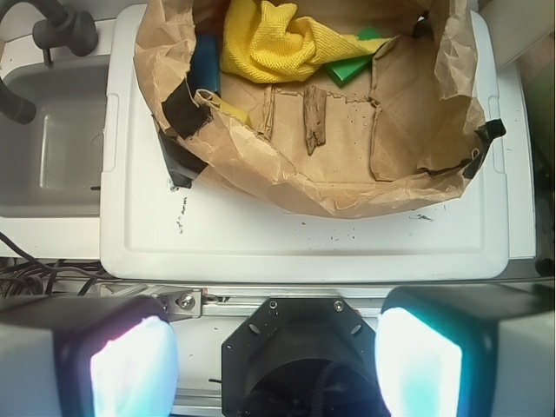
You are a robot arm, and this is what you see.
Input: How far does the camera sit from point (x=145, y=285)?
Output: 28.0 cm.
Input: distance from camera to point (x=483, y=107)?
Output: 27.7 cm.
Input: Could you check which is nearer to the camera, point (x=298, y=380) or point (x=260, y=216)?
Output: Point (x=298, y=380).
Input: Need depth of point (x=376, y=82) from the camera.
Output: 27.6 cm.
